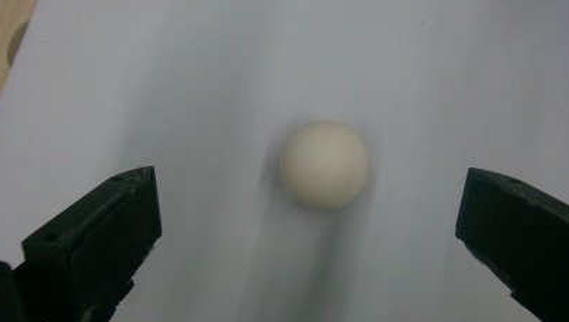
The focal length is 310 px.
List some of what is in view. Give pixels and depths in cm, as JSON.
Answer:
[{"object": "ball", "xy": [323, 163], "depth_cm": 12.5}]

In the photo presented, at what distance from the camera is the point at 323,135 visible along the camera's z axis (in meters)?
0.12

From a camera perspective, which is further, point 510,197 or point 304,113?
point 304,113

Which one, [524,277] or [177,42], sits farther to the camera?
[177,42]

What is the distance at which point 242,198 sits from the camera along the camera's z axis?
0.537ft

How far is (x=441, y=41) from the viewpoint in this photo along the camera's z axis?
167 millimetres

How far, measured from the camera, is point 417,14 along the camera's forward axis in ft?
0.56

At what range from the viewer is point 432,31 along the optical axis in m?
0.17

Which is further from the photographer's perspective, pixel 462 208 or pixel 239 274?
pixel 239 274

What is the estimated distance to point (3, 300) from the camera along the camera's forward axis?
1.79 inches

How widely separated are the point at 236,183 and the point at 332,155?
63mm

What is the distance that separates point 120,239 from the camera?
0.220 ft

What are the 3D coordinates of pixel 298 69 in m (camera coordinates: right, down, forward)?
(0.008, -0.052, 0.173)

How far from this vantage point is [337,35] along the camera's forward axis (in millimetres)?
174

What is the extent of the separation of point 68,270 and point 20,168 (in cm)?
18.0

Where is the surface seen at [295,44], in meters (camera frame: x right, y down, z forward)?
(0.006, -0.068, 0.176)

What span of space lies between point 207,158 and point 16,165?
12.3 centimetres

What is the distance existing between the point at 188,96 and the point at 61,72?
0.09m
